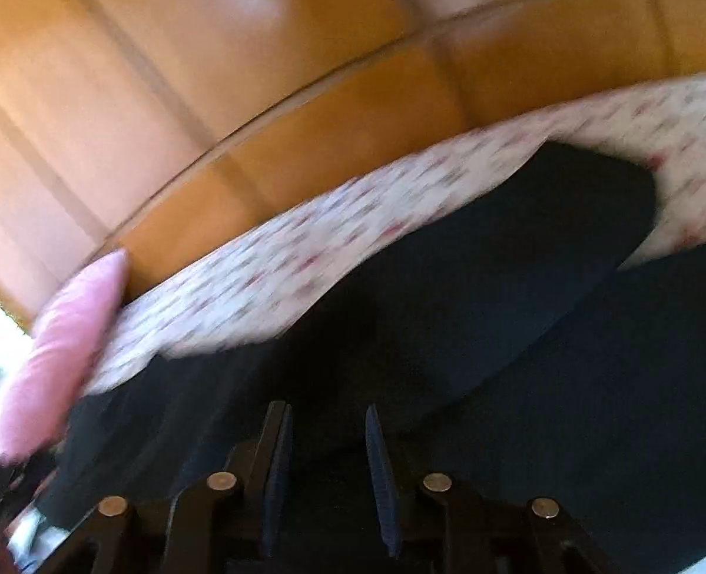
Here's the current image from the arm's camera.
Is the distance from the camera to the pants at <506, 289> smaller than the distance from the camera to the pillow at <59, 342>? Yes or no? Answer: Yes
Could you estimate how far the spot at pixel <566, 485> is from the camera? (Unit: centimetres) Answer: ~12.0 centimetres
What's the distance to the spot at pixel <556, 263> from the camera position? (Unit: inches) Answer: ~7.8 inches
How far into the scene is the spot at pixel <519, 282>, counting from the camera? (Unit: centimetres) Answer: ~19.9 centimetres
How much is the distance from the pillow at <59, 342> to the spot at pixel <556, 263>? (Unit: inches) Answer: ~29.7 inches
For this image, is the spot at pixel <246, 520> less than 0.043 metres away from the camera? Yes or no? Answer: No
